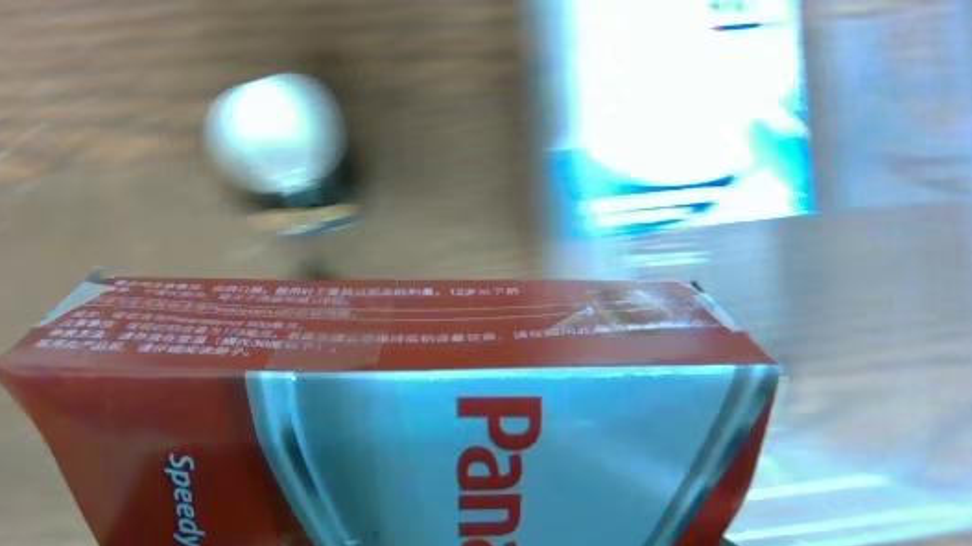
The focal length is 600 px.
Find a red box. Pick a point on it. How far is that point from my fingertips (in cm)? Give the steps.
Where the fingertips would meet: at (393, 545), depth ≈ 9.5 cm
Red box: at (404, 471), depth ≈ 5.7 cm
Ahead = object depth - fingertip depth = 5.7 - 9.5 = -3.8 cm
Right of the fingertips ≈ 0.1 cm
Down from the fingertips ≈ -2.1 cm
Straight-line distance = √(ahead² + right² + down²) = √((-3.8)² + 0.1² + (-2.1)²) = 4.3 cm
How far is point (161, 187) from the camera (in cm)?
28.2
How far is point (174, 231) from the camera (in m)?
0.283
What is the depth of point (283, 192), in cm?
28.3
